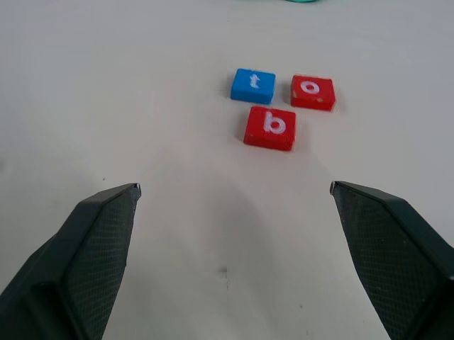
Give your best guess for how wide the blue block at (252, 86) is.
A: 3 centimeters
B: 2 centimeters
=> A
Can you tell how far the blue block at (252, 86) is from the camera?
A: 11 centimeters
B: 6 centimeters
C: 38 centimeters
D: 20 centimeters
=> D
